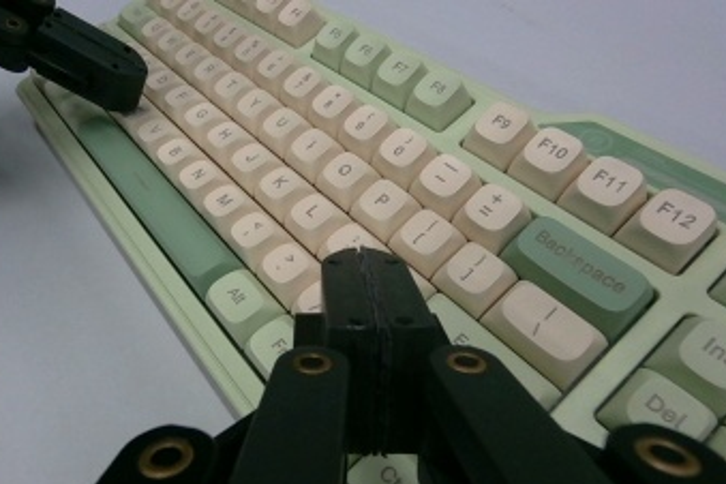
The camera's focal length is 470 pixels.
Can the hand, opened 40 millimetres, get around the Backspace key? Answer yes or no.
yes

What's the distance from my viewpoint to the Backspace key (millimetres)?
The range from the camera to the Backspace key is 123 millimetres.

